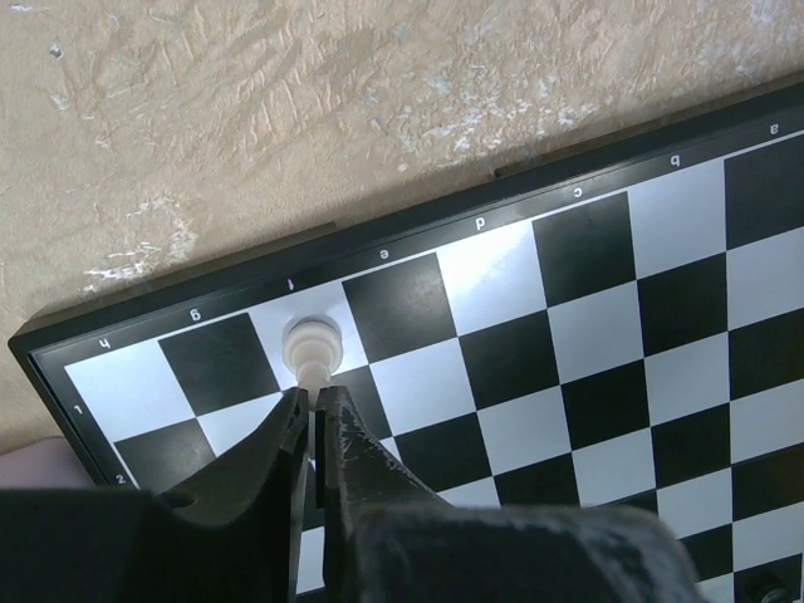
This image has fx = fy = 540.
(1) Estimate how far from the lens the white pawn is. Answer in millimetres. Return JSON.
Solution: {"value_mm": 172}
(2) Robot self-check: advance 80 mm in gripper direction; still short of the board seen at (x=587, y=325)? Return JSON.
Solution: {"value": false}
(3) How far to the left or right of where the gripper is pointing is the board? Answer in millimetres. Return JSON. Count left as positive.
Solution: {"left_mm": -90}
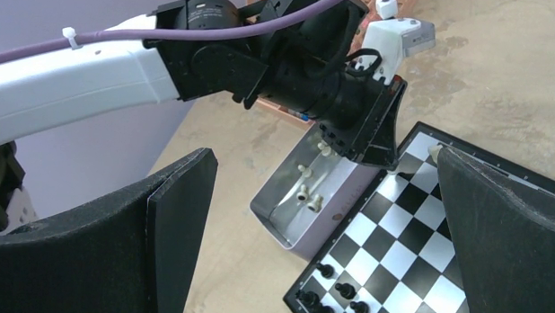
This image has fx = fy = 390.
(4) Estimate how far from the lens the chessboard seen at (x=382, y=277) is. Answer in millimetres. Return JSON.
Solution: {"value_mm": 424}
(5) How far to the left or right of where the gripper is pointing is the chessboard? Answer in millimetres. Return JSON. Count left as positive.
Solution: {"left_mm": -59}
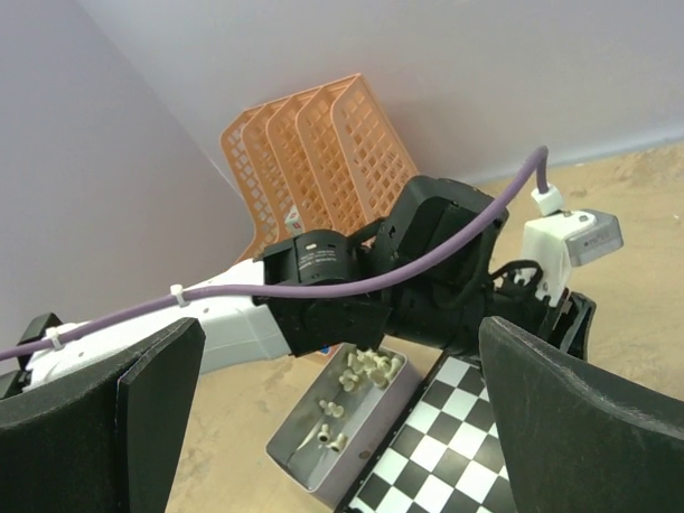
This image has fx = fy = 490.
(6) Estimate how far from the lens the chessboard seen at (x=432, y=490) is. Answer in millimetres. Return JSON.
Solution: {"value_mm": 484}
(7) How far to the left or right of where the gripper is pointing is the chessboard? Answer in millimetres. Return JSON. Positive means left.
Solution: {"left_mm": -89}
